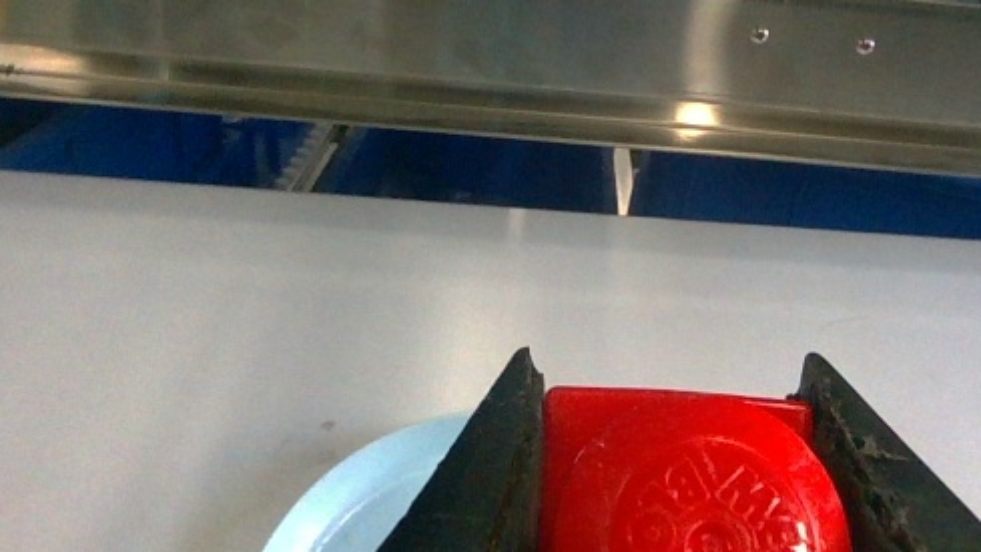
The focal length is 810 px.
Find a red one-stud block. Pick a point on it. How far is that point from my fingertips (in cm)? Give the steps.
Where the fingertips would meet: pixel (664, 374), depth ~ 10.1 cm
Red one-stud block: pixel (695, 536), depth ~ 7.0 cm
Forward = object depth - fingertip depth = 7.0 - 10.1 = -3.1 cm
Right of the fingertips ~ 0.0 cm
Down from the fingertips ~ 0.7 cm
Distance = sqrt(forward**2 + right**2 + down**2) = sqrt((-3.1)**2 + 0.0**2 + 0.7**2) = 3.2 cm
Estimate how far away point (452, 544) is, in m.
0.065
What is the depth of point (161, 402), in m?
0.383
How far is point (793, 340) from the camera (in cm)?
46.3
